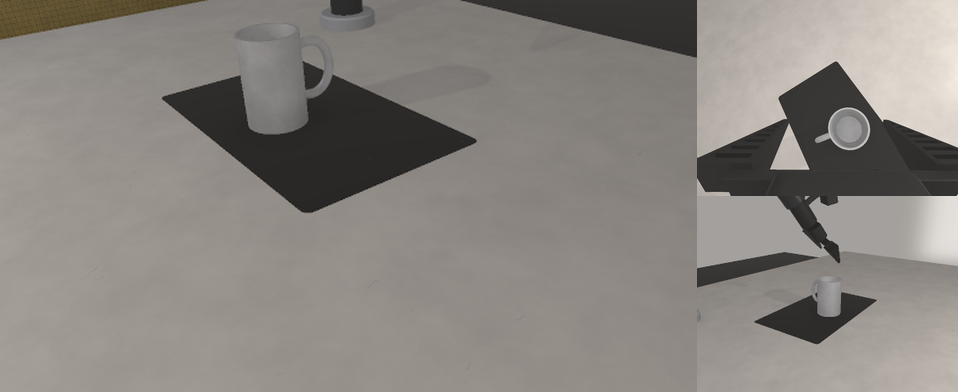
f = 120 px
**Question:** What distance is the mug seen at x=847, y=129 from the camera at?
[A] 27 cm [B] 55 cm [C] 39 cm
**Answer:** A

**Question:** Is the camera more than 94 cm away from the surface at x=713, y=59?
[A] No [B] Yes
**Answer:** A

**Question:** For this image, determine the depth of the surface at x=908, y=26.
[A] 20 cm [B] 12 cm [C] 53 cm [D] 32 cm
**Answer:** D

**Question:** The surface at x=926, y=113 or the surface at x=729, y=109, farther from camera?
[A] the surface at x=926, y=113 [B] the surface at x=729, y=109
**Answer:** B

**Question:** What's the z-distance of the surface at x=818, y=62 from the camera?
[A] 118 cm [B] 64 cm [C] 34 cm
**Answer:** C

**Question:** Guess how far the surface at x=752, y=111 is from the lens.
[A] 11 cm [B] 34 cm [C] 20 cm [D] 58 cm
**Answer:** B

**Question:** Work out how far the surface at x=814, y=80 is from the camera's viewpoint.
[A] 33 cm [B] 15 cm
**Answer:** A

